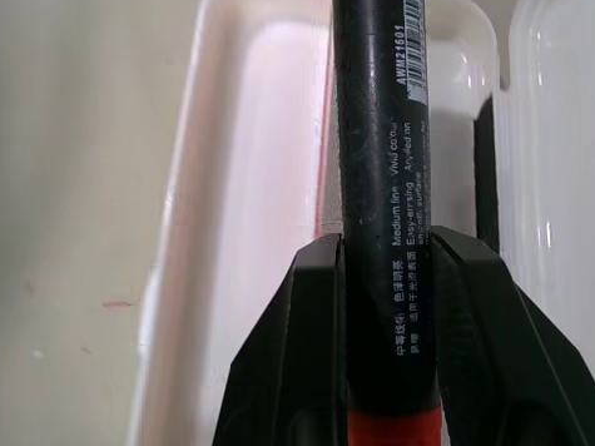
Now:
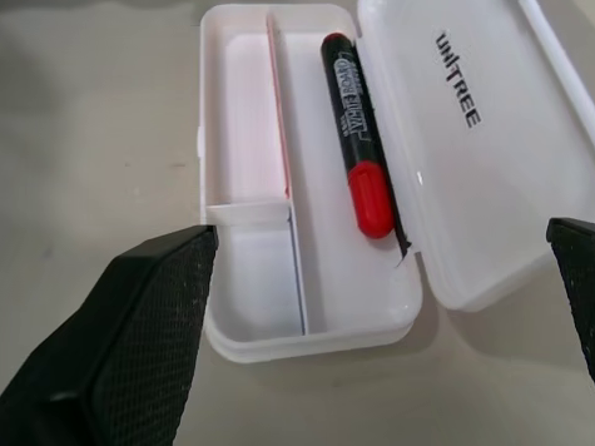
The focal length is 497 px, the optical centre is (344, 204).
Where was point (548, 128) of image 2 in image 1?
out of view
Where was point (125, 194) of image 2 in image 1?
[29, 355]
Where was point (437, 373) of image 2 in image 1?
out of view
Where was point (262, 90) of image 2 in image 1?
[299, 156]
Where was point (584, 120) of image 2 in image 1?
out of view
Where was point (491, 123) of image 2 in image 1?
out of view
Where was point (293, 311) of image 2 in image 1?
out of view
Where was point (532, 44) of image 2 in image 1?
out of view
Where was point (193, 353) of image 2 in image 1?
on the gripper
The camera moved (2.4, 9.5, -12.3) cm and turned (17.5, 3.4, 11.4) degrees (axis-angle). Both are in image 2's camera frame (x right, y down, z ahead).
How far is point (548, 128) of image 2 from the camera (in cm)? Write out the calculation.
Match in image 1: out of view, so can't triangulate
Estimated depth ≈ 15.3 cm
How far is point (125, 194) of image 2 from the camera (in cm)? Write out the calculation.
Match in image 1: (29, 355)
Lens distortion: small
Without the rotation = (29, 355) rotated by (-17.5, -3.4, -11.4) degrees = (-17, 638)
Shift in y = 638 - 194 = 444 px
Pixels from centre = 638 - 204 = 434 px
Depth = (focal length · move down - pixels from centre · move ahead) / shift = (497 · 9.5 - 434 · (-12.3)) / 444 = (4721.5 - (-5338.2)) / 444 = 10059.7 / 444 = 22.7 cm
